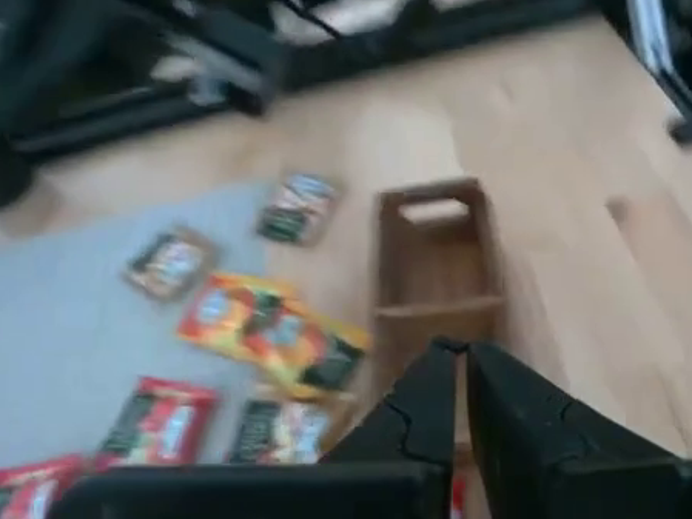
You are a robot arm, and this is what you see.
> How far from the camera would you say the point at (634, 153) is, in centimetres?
The camera is 35.8 centimetres from the point at (634, 153).
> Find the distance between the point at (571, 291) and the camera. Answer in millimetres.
The camera is 307 millimetres from the point at (571, 291).
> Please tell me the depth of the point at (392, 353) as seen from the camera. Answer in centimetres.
The depth is 29.2 centimetres.
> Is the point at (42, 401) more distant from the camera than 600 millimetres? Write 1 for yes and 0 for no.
0
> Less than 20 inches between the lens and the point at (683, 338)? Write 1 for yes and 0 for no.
1
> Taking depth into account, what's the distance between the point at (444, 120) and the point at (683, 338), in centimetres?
It comes to 26.8 centimetres.
